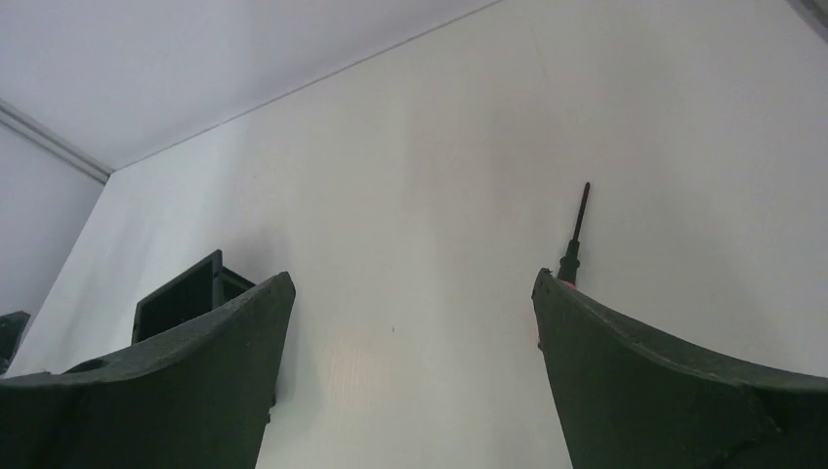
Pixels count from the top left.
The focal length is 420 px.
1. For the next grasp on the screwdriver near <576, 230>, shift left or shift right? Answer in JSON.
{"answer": "right"}
